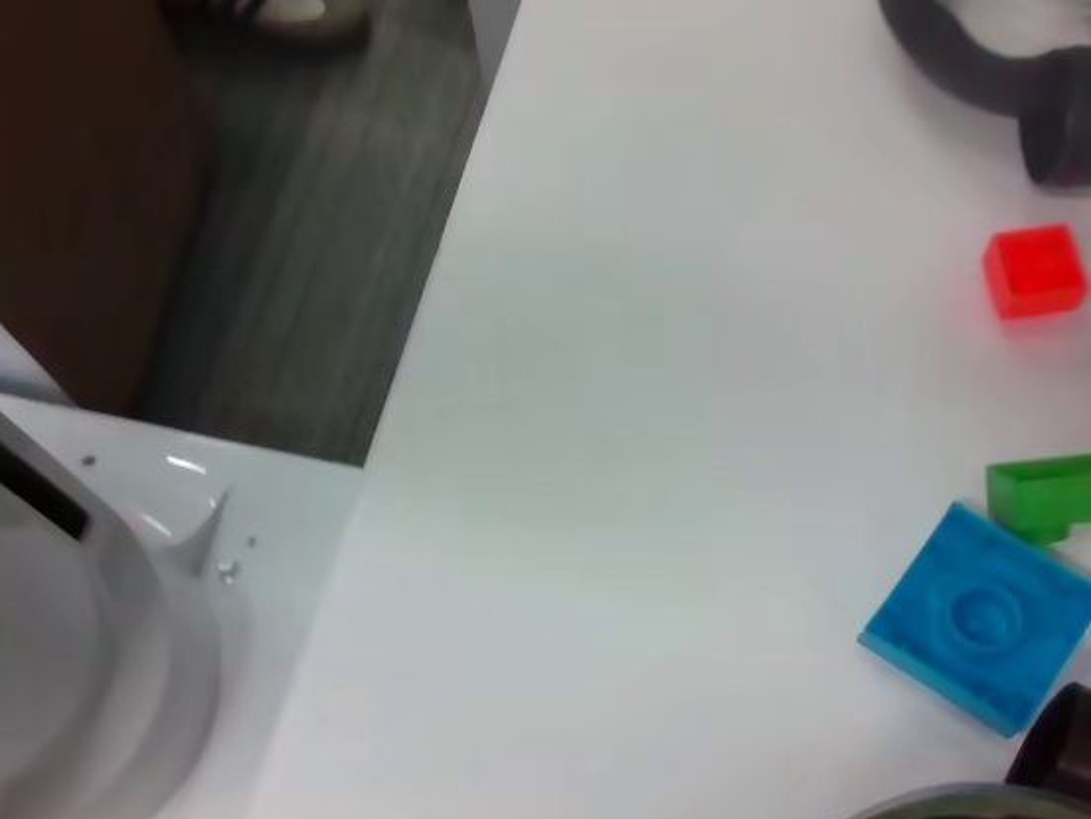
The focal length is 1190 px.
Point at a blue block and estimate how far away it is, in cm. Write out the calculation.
Position in the image: (983, 618)
Endpoints: (938, 690), (1029, 547)
Size in pixels = sqrt((1029 - 938)^2 + (690 - 547)^2) = 169 px
True size: about 3.2 cm
Depth = focal length * true size / size in pixels = 1190 * 3.2 / 169 = 22.5 cm
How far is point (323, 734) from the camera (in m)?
0.241
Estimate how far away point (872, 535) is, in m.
0.242
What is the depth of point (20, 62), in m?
0.817
